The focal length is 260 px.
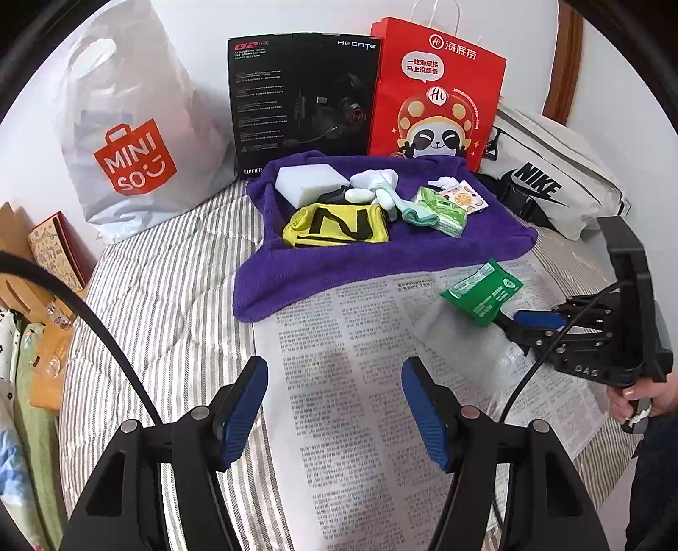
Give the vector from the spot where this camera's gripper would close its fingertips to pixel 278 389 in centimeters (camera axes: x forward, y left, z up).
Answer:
(5.4, 4.2, -3.7)

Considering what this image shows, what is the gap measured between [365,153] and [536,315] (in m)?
0.342

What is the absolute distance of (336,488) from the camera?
13.9 centimetres

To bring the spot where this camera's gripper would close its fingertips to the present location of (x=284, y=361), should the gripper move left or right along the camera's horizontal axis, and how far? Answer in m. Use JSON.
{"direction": "left", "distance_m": 0.039}

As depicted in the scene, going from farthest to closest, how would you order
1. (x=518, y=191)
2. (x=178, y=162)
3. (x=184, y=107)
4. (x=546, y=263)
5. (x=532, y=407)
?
(x=518, y=191), (x=546, y=263), (x=178, y=162), (x=184, y=107), (x=532, y=407)

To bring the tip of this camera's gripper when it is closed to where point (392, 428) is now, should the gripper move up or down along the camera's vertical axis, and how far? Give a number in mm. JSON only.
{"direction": "down", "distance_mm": 63}

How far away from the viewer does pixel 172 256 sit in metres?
0.266

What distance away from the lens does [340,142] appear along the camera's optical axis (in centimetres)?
35.6

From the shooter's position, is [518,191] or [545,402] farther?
[518,191]

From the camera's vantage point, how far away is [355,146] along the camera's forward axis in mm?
366

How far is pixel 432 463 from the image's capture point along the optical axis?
0.149m

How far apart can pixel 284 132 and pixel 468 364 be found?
37.7 cm

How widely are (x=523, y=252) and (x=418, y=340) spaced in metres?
0.221

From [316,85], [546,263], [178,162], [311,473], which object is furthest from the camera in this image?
[546,263]

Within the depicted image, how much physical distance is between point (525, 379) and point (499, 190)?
1.231 feet

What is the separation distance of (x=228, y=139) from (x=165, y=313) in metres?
0.272

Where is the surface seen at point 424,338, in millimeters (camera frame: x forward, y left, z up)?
(217, -79, -39)

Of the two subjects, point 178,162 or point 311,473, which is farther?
point 178,162

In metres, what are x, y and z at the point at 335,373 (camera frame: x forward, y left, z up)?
(0.195, -0.001, -0.061)

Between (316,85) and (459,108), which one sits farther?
(459,108)

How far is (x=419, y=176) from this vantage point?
0.386 meters

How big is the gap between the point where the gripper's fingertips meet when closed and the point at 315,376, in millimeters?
70

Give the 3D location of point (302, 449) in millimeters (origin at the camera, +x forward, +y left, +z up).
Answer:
(157, 22, -107)

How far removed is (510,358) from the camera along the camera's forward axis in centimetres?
20.4

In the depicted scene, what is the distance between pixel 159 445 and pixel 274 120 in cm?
38.8

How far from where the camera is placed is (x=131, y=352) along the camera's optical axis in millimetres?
190

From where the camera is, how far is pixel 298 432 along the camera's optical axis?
16.4 centimetres
